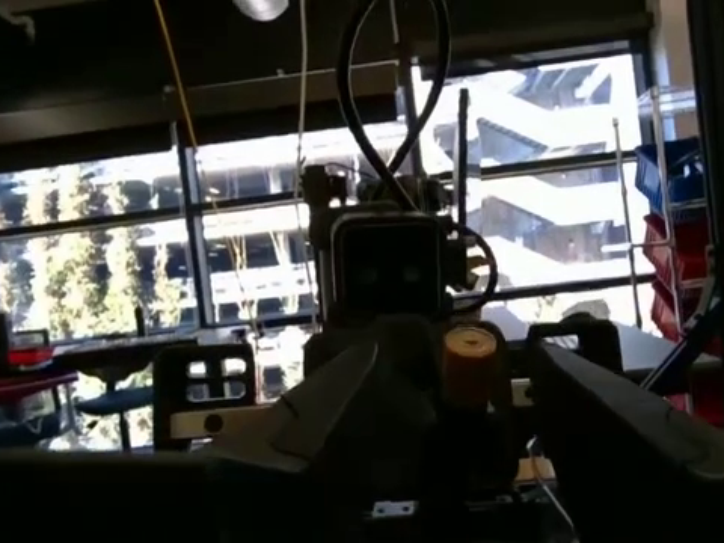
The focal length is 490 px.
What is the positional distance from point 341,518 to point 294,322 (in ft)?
11.050

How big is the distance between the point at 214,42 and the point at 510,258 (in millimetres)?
2384

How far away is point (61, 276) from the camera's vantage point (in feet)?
11.820

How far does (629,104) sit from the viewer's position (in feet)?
9.748

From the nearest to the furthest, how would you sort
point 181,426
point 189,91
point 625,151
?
point 181,426 → point 625,151 → point 189,91

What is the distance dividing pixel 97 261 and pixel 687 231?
3602mm

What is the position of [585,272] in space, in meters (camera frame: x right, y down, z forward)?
(1.468, 0.005, 3.085)

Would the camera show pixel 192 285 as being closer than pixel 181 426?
No

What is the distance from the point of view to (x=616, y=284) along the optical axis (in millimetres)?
3041

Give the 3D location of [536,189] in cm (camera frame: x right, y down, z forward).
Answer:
(114.9, -54.1, 313.5)

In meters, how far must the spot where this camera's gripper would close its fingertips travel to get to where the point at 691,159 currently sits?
2.316

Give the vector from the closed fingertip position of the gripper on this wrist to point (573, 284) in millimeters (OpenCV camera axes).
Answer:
(1370, 64, 2982)

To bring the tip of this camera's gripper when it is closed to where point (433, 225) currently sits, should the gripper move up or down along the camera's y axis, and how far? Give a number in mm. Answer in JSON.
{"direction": "up", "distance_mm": 40}

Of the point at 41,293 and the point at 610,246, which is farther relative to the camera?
the point at 41,293

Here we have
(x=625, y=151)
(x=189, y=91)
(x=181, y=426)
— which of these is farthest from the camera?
(x=189, y=91)

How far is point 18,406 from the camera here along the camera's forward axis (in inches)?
131.28

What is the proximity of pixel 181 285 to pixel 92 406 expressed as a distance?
92.5 cm

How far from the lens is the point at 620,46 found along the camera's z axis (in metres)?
2.930

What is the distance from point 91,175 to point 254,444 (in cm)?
402.7

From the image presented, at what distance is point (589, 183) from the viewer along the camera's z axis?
3079 mm

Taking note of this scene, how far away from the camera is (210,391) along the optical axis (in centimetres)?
18.2

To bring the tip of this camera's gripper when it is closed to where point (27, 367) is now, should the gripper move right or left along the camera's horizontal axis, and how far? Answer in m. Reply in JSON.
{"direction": "left", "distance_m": 1.323}

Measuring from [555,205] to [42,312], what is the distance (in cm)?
362.4

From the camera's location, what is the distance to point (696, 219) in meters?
1.873

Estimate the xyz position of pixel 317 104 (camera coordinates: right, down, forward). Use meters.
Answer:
(-0.275, -1.055, 3.132)

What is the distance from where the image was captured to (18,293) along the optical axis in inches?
142.79
